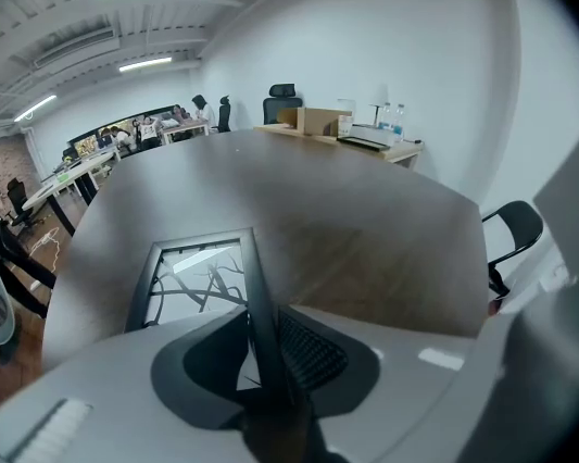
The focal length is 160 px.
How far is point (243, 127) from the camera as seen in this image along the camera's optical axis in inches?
101.62

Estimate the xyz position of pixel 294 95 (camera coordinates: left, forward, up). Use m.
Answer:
(-0.099, 1.478, 1.475)

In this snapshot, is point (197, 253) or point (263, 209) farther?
point (263, 209)

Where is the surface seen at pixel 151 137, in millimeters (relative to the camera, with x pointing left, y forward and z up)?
(3106, 2662, 2197)

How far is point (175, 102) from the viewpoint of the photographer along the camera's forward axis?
9.611 feet

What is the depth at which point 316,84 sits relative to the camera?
1.335m

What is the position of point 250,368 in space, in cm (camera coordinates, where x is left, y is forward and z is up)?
(2.2, 8.4, -8.8)

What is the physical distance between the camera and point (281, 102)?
1.553m

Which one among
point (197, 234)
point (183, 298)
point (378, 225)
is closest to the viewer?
point (183, 298)

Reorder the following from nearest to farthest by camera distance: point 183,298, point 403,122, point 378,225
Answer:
point 183,298
point 378,225
point 403,122

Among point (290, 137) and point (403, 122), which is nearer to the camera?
point (290, 137)

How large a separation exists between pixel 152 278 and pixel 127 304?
31 mm

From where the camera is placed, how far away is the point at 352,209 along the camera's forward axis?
221 mm

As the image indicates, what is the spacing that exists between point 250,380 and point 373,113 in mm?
1716

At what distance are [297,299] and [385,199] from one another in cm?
22.9

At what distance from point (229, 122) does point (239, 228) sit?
3.653 meters

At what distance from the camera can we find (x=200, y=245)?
14.7 centimetres

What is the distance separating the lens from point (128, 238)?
0.144 meters

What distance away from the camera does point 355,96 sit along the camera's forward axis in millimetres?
1172

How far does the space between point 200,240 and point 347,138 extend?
72.4cm

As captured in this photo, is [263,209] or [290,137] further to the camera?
[290,137]

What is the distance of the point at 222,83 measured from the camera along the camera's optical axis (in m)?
2.347

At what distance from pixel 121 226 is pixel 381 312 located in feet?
1.031
